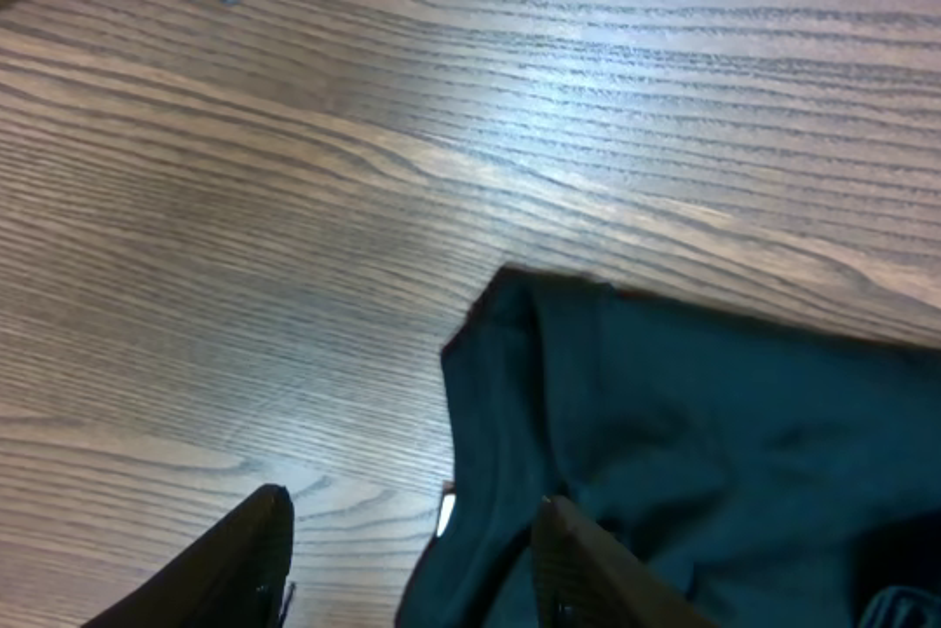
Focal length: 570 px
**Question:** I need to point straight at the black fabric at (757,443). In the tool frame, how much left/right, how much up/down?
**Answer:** Right: 15.7 centimetres; down: 9.5 centimetres.

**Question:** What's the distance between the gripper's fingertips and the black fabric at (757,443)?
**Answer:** 22.9 centimetres.

